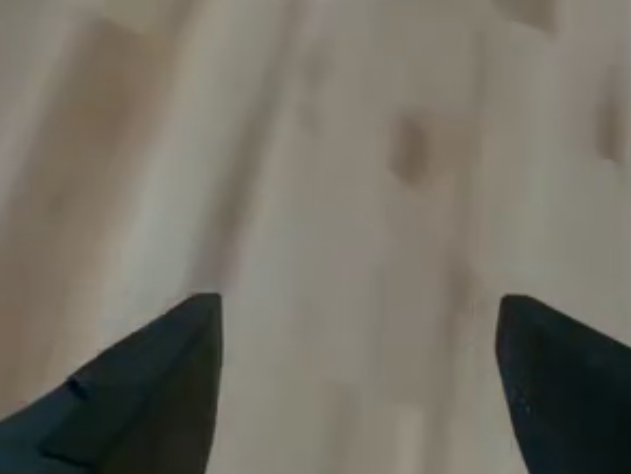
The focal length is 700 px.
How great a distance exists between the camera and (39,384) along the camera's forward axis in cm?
22.7

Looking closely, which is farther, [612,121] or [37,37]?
[612,121]

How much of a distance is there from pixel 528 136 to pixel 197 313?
0.272 metres

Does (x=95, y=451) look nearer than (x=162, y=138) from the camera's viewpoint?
Yes

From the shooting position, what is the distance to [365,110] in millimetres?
307

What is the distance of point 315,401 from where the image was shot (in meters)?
0.257

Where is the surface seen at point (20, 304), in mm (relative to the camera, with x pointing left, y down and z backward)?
(99, 23, -233)

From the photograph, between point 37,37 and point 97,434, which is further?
point 37,37

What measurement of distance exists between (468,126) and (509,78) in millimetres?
41

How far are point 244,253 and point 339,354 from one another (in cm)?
5.2

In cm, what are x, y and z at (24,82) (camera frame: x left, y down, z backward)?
(10.9, -5.8, -25.8)

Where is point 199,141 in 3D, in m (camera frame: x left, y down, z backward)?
(0.046, -0.038, -0.275)

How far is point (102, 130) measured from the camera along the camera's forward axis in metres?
0.262

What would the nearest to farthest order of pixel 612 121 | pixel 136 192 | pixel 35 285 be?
pixel 35 285 < pixel 136 192 < pixel 612 121

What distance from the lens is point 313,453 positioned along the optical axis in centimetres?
25.0

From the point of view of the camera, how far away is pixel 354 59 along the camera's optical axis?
1.029 ft

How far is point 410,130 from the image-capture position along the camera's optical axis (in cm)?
31.1

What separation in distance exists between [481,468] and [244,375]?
99mm

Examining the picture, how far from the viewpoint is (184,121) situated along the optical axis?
0.276 metres

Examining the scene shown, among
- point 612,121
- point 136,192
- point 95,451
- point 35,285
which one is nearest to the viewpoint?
point 95,451

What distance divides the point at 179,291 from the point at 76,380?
18.0 cm

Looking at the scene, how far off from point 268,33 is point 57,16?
3.44 inches

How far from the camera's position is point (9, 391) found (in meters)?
0.224
